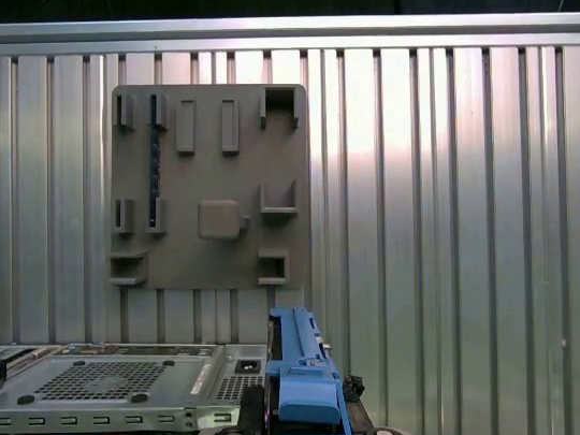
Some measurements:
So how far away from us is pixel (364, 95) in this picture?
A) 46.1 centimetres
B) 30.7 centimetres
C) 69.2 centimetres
A)
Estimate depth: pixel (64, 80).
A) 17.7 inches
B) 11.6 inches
A)
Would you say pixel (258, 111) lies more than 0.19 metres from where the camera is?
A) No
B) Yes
B)
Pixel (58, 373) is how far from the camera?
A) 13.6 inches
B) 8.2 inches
A)
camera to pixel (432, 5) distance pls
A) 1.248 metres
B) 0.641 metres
A)
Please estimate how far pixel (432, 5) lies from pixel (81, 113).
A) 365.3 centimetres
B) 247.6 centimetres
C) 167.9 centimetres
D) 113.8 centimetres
D)
